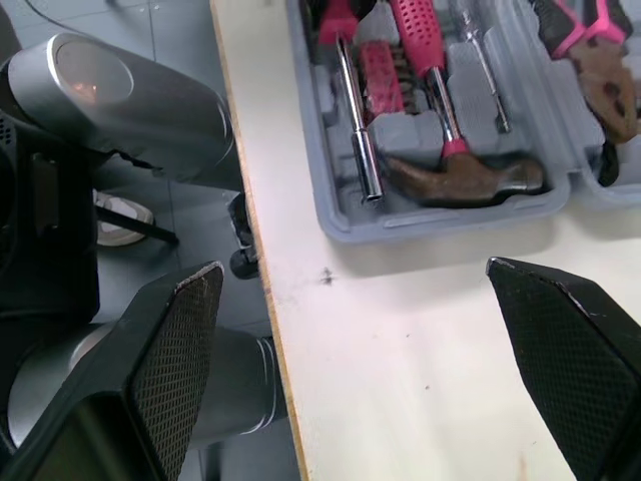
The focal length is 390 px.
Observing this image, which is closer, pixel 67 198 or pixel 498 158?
pixel 498 158

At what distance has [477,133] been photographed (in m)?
0.194

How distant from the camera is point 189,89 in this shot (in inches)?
14.60

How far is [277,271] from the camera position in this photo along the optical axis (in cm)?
19.0

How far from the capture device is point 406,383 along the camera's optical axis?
0.174 meters

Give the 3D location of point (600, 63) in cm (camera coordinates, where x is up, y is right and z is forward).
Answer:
(9.3, 14.6, 20.3)

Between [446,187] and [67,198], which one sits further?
[67,198]

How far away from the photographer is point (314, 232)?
0.194 metres

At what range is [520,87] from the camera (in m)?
0.198

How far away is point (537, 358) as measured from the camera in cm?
8.1

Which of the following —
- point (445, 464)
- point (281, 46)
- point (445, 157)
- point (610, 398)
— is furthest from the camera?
point (281, 46)

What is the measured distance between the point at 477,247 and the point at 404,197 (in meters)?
0.042

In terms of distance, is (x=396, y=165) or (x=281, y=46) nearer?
(x=396, y=165)

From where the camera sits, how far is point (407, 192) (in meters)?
0.187

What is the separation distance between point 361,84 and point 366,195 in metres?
0.066

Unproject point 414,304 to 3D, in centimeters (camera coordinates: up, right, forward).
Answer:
(-3.0, 4.3, 18.2)

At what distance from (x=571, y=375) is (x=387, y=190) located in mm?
129

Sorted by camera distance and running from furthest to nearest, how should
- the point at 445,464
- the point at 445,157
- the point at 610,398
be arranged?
1. the point at 445,157
2. the point at 445,464
3. the point at 610,398

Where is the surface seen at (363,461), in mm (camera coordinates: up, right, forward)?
(-95, 18, 166)

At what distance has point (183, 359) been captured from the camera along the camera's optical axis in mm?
74

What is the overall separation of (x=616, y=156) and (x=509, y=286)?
0.489 feet
